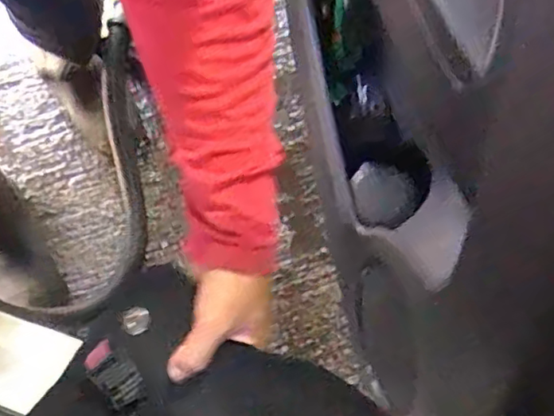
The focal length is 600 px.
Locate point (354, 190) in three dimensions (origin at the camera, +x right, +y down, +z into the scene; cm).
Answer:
(7.6, -1.7, 61.1)

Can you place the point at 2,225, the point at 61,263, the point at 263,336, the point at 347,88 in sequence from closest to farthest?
the point at 263,336
the point at 347,88
the point at 2,225
the point at 61,263

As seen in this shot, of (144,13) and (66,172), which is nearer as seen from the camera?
(144,13)

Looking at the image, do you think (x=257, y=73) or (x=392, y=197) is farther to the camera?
(x=392, y=197)

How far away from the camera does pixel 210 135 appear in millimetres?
453

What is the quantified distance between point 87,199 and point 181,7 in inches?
27.30

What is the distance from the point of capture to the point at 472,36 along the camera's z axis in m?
0.411

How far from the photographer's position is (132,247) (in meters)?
1.015

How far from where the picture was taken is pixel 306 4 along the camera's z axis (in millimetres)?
641

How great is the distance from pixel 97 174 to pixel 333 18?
22.87 inches

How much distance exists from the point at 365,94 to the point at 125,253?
21.55 inches

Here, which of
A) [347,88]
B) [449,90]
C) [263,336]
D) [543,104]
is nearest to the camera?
[543,104]

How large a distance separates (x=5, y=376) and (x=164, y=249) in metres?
0.377

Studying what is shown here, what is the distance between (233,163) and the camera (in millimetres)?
454

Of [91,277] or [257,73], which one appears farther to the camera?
[91,277]

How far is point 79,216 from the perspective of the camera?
41.01 inches

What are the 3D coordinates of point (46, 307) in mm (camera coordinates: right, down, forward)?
(-377, 162, 954)

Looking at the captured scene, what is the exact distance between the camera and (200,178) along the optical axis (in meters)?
0.464

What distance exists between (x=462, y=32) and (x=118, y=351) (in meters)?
0.384

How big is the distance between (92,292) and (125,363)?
1.607 ft

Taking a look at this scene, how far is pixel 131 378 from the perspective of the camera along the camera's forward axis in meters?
0.534

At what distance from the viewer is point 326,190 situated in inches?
24.55

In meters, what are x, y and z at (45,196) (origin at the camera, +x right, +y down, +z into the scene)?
(-0.411, -0.020, 1.045)
